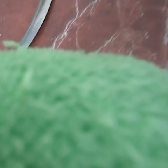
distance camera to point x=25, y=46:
23.3 cm
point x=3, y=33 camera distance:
24.7 cm
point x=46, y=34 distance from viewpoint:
24.5 cm
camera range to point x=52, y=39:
24.4 cm
